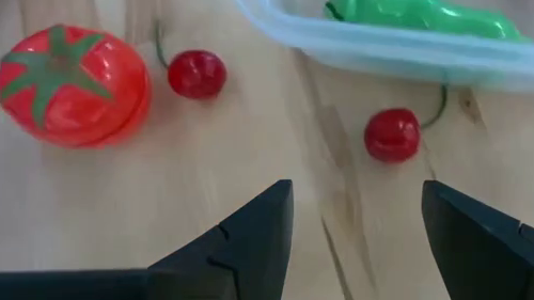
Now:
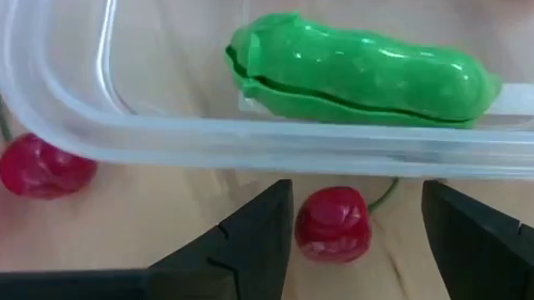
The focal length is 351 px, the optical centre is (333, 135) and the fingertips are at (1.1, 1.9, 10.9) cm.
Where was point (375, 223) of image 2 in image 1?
[422, 142]
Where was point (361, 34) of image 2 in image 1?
out of view
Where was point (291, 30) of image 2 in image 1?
out of view
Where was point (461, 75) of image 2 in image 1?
[500, 32]
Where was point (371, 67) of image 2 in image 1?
[434, 21]
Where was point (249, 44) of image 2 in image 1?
out of view
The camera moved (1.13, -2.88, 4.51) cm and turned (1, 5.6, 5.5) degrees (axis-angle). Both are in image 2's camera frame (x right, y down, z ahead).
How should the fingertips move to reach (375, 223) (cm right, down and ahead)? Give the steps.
In image 1: (422, 142)
Lens distortion: small
With the camera's turn undone = (422, 142) rotated by (-1, -5.6, -5.5) degrees = (387, 141)
Parallax in y = 141 − 223 = -82 px
Pixels from centre = 141 − 135 = 6 px
Depth = (focal length × move down − pixels from centre × move ahead) ÷ parallax = (351 × (-2.88) − 6 × 4.51) ÷ (-82) = (-1010.88 − 27.06) ÷ (-82) = -1037.94 ÷ (-82) = 12.7 cm
Right of the camera = (x − centre x) × depth ÷ focal length = (375 − 333) × 12.7 ÷ 351 = 1.5 cm
Down from the camera = (y − centre y) × depth ÷ focal length = (223 − 135) × 12.7 ÷ 351 = 3.2 cm
From the fingertips = (right, down, depth) − fingertips = (1.5, 3.2, 12.7) − (1.1, 1.9, 10.9) = (0.4, 1.3, 1.8) cm
Between the fingers? no
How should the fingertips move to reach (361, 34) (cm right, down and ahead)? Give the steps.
In image 1: out of view, so can't triangulate
Depth ≈ 10.4 cm
Right of the camera = (x − centre x) × depth ÷ focal length = (361 − 333) × 10.4 ÷ 351 = 0.8 cm
Down from the camera = (y − centre y) × depth ÷ focal length = (34 − 135) × 10.4 ÷ 351 = -3.0 cm
From the fingertips = (right, down, depth) − fingertips = (0.8, -3.0, 10.4) − (1.1, 1.9, 10.9) = (-0.3, -4.9, -0.5) cm
Between the fingers? no
